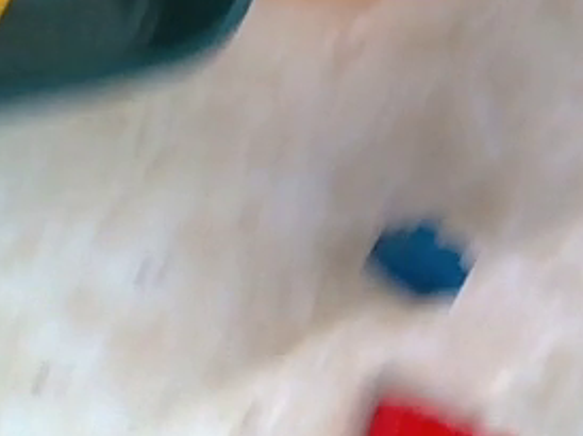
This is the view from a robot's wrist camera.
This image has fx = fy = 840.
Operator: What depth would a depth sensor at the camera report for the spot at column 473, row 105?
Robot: approximately 16.2 inches
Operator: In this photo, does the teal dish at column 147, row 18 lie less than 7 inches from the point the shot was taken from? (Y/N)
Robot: N
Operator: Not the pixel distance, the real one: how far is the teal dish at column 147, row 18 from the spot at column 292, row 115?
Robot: approximately 2.9 inches
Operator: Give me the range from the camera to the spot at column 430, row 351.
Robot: approximately 15.0 inches
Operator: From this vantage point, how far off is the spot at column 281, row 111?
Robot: approximately 14.2 inches
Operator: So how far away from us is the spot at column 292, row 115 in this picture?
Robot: approximately 14.3 inches
